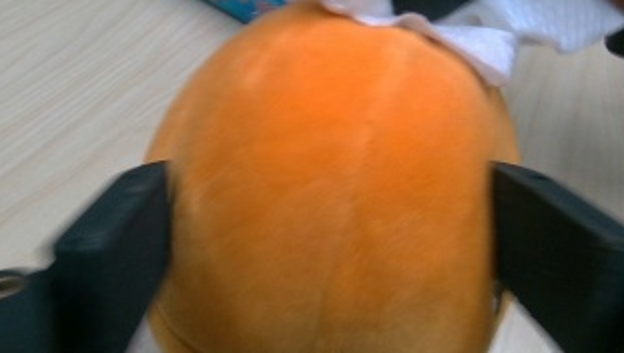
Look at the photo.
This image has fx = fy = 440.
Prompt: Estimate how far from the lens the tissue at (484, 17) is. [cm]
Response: 11.1cm

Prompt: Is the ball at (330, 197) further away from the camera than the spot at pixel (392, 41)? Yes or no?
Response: No

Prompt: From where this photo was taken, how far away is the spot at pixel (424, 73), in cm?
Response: 9.1cm

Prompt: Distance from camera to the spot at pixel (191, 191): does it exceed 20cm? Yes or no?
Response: No

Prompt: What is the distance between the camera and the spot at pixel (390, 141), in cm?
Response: 8.0cm

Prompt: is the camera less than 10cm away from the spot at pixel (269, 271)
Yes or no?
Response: Yes

